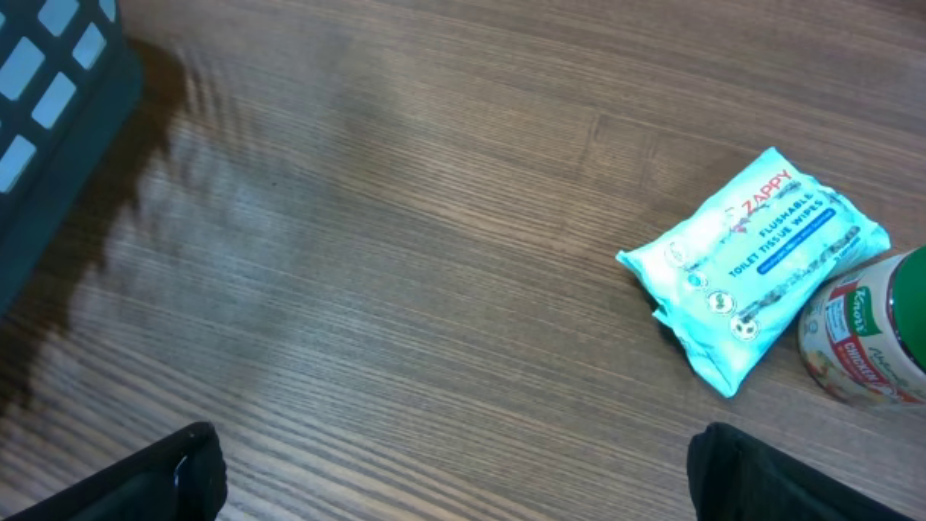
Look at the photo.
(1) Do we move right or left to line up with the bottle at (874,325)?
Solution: Right for the bottle at (874,325).
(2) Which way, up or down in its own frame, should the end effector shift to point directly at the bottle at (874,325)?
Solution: Shift down.
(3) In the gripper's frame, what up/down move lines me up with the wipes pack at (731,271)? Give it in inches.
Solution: Go 1.2 in down.
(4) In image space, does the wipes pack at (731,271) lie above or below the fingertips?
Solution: The wipes pack at (731,271) appears above the fingertips in the 2D image.
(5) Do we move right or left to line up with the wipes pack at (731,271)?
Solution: Right for the wipes pack at (731,271).
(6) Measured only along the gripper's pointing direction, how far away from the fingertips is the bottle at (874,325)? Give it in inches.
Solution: 4.1 in along the approach axis.
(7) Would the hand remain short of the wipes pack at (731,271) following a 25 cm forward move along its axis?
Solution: No
